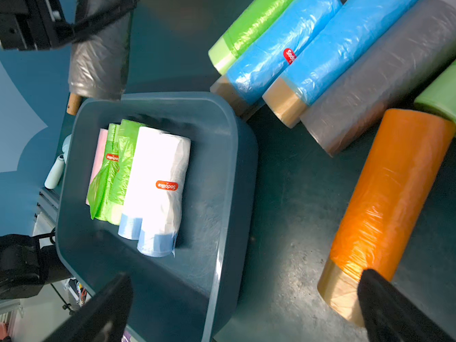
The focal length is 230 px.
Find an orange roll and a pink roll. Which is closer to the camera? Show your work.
Orange roll: pixel (414, 137), depth: about 15.8 cm
Pink roll: pixel (99, 153), depth: about 40.0 cm
Depths: 15.8 < 40.0
Closer to the camera: orange roll
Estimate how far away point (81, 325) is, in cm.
6.7
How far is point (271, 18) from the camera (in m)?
0.245
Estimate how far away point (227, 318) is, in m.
0.236
